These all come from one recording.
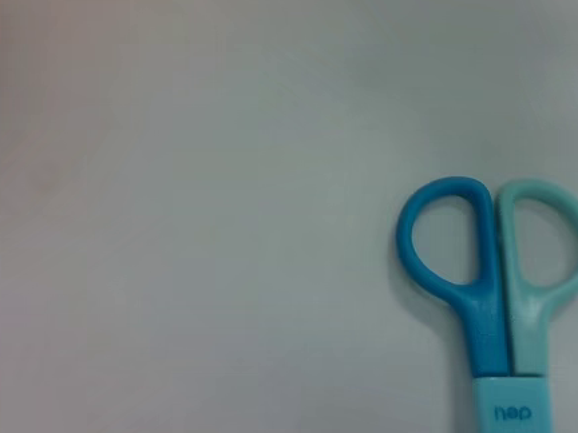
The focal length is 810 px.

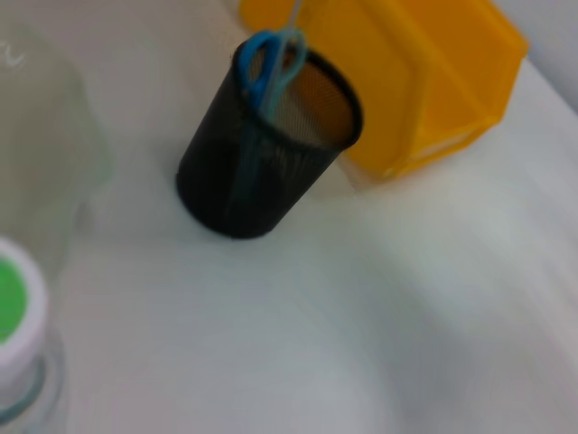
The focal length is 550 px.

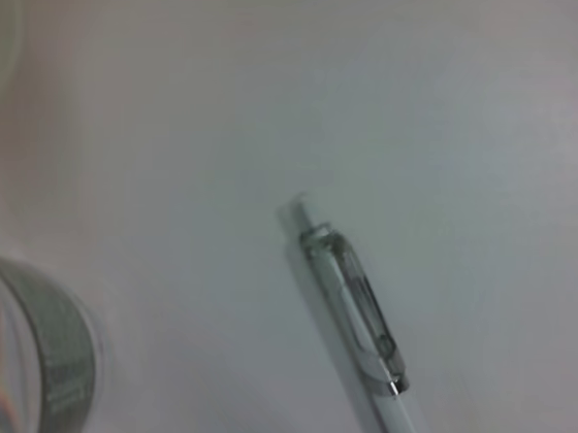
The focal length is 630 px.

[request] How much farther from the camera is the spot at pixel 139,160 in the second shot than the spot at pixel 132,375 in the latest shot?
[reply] 172 mm
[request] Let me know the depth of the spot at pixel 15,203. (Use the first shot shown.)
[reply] around 218 mm
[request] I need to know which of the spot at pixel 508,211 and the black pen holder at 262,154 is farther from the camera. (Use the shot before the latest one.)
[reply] the spot at pixel 508,211
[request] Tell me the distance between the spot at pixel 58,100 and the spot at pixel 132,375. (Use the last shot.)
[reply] around 85 mm
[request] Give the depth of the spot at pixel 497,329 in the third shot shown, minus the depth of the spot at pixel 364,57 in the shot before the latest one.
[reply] -200 mm
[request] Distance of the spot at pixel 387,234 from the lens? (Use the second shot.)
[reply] around 422 mm
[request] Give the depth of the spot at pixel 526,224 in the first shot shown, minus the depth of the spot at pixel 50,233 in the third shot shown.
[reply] 31 mm
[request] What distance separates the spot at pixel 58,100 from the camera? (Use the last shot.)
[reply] around 192 mm
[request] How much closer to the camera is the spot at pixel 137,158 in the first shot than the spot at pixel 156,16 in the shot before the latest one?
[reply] 210 mm
